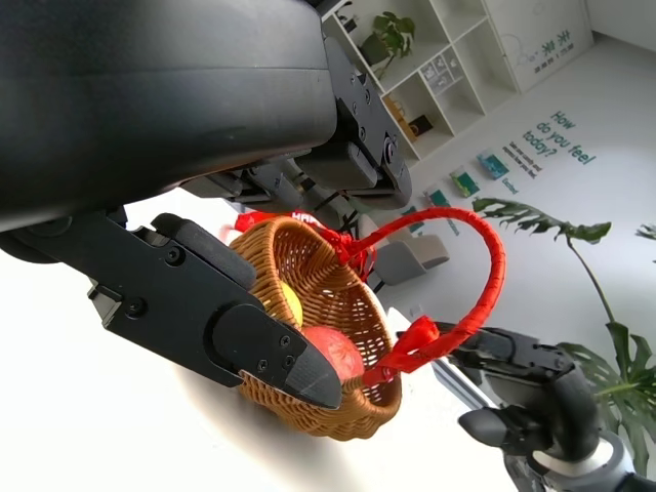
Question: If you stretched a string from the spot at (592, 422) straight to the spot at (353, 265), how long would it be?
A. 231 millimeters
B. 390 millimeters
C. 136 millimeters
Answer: A.

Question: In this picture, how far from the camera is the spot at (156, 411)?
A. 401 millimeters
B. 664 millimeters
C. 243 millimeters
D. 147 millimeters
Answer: C.

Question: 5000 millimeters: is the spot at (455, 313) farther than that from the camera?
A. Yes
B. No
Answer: B.

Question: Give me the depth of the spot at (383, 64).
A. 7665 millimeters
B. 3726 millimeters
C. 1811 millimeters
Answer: B.

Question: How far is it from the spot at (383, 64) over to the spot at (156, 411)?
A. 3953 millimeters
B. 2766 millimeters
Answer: A.

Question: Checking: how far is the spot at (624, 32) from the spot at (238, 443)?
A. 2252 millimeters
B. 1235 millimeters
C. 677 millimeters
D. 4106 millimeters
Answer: D.

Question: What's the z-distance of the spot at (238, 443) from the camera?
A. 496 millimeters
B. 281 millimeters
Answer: B.

